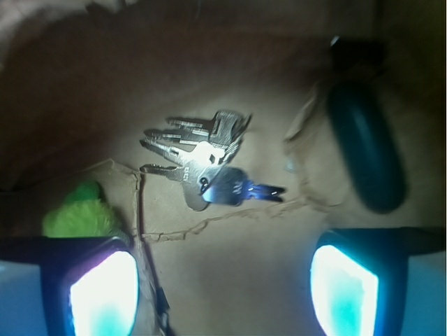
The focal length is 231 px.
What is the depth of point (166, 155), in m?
0.152
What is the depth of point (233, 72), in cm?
14.1
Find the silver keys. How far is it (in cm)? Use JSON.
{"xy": [203, 157], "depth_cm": 14.8}
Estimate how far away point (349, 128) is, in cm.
12.0
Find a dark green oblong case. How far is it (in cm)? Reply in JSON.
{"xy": [367, 147], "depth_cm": 11.5}
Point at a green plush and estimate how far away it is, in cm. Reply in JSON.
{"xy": [79, 211], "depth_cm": 12.3}
